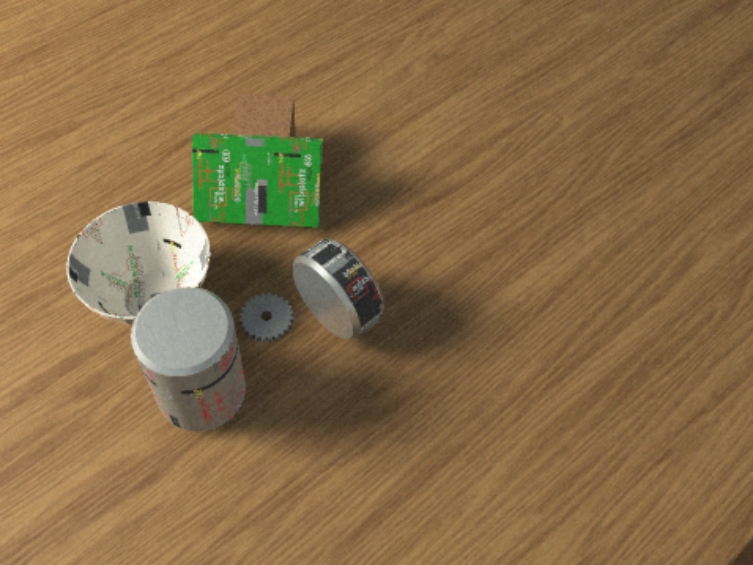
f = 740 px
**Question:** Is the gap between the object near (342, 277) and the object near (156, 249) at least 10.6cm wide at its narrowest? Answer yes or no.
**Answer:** no

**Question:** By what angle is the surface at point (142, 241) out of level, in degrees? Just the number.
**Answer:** 59

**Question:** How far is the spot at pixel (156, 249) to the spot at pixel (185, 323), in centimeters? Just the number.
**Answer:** 16.5

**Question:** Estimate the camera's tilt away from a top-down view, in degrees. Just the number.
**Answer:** 33

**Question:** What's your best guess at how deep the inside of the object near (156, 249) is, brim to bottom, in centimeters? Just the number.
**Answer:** 6.2

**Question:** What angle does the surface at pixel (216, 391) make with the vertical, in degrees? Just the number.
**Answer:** 0

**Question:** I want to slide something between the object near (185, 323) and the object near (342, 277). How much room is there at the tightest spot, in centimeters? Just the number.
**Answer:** 8.0

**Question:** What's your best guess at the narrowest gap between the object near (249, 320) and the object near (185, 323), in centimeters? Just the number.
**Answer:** 2.6

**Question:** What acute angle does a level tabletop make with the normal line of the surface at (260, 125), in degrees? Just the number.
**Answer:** 90

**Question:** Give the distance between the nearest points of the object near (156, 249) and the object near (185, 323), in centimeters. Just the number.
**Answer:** 1.0

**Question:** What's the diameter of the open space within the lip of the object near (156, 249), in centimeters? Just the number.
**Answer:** 11.6

